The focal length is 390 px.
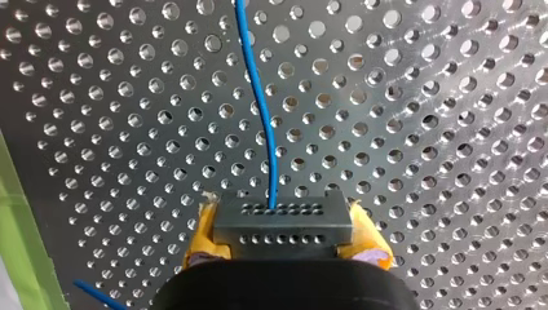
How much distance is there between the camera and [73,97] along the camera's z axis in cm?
24.8

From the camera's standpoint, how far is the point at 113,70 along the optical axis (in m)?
0.237

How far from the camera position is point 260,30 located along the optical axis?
0.718 feet

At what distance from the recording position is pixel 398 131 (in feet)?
0.773

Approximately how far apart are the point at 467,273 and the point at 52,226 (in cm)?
30.3

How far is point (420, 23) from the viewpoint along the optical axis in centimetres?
21.0

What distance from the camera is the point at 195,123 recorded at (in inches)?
9.69

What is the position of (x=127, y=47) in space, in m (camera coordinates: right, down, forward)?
(-0.087, -0.070, 0.230)

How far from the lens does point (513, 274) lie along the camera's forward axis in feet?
0.885

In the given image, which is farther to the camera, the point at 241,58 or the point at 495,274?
the point at 495,274

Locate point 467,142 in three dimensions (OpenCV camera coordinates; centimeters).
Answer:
(11.5, -1.4, 23.4)

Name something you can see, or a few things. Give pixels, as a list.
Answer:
- connector [282, 217]

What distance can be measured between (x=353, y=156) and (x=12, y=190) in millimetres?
243

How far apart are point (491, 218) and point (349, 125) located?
0.113 m

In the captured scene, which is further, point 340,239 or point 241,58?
point 241,58

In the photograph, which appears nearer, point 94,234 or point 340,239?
point 340,239

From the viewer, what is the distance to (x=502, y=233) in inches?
10.13

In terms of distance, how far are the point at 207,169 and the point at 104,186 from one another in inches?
2.96
